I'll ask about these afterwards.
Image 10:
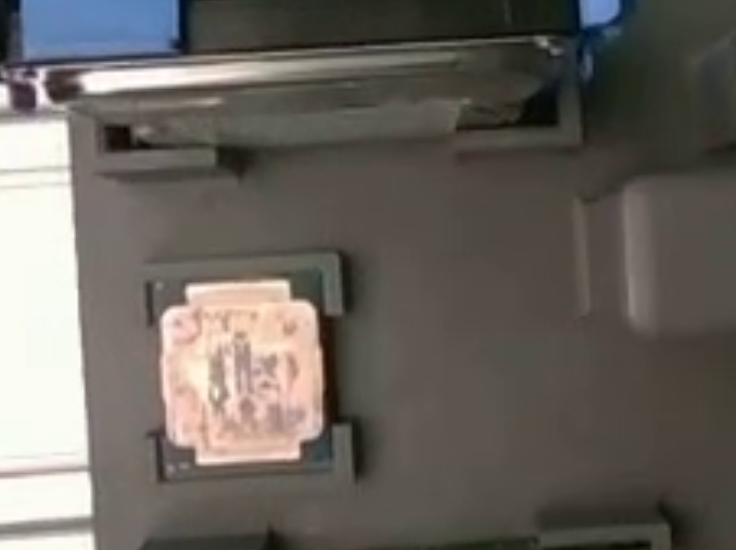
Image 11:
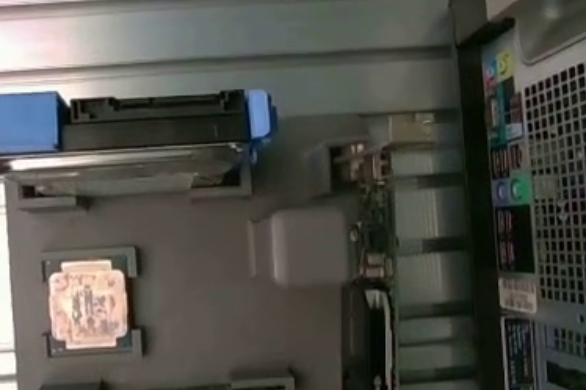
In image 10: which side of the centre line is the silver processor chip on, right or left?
left
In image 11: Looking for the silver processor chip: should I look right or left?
left
